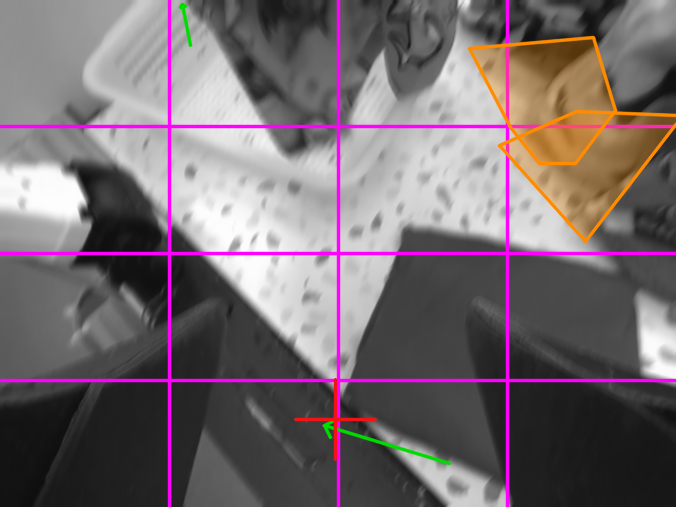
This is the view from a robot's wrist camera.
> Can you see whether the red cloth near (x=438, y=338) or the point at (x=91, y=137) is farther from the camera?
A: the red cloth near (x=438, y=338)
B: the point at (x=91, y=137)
B
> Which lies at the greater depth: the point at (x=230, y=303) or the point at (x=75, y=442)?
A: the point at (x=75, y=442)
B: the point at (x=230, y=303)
B
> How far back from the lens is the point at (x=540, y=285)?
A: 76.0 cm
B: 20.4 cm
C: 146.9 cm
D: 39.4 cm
D
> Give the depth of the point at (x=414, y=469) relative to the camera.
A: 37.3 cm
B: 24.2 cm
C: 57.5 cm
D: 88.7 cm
A
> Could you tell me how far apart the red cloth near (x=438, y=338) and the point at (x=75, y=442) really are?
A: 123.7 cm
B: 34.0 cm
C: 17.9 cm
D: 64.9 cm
B
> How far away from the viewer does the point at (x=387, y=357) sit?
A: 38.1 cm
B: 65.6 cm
A
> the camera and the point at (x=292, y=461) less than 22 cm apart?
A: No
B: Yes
A
